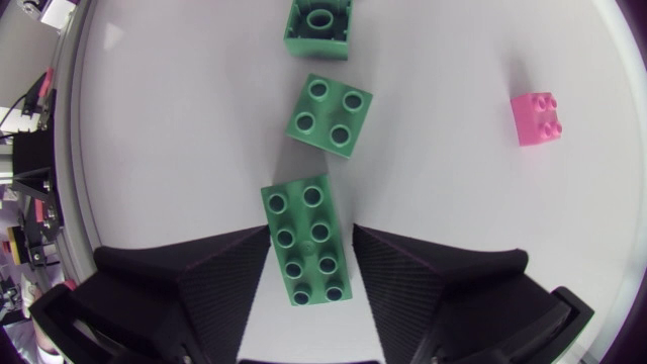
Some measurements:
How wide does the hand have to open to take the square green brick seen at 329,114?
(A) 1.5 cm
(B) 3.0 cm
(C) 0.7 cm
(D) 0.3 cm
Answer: B
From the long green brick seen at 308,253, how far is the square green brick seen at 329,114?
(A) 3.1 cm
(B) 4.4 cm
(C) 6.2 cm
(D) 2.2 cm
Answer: C
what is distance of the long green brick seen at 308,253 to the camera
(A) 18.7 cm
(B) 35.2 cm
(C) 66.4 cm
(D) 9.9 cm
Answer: D
